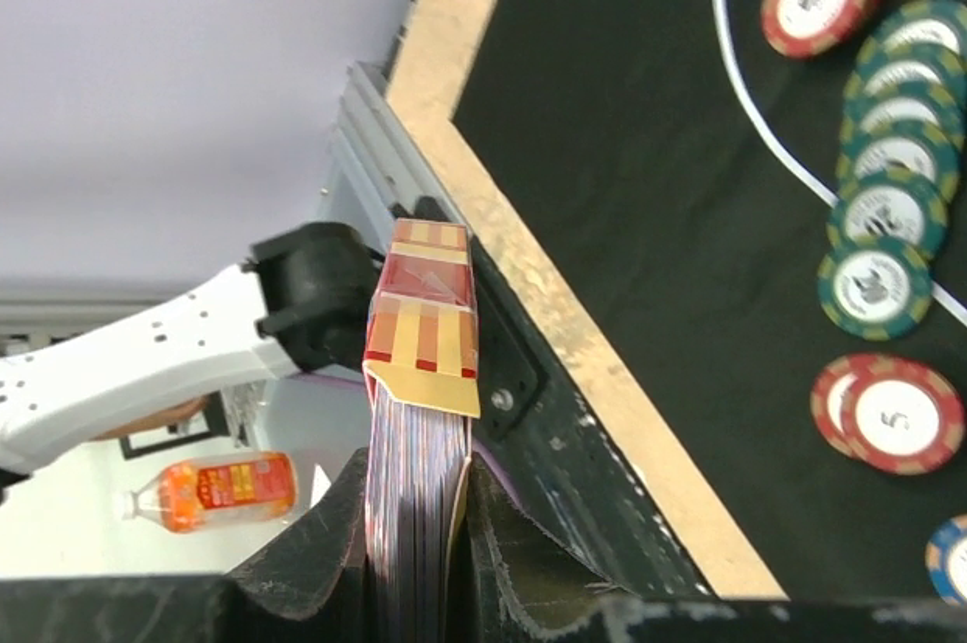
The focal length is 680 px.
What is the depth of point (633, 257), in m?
0.360
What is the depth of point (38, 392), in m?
0.402
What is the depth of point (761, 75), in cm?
29.1
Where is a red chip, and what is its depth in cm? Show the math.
Location: (904, 412)
Opposite edges: (884, 469), (925, 365)
Size in the image = √((925 − 884)² + (469 − 365)²) = 112 px
Actual size ≈ 4.0 cm
Distance from the camera = focal length × actual size / size in the image = 680 × 4.0 / 112 = 24.3 cm
